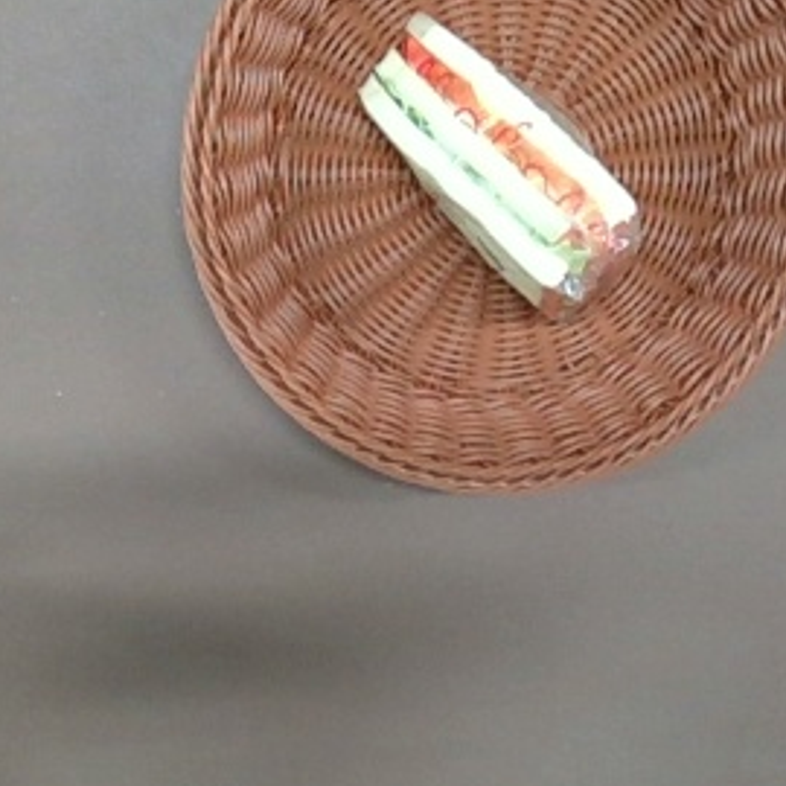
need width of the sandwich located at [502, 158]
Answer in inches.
2.2 inches
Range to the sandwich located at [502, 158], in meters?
0.461 meters
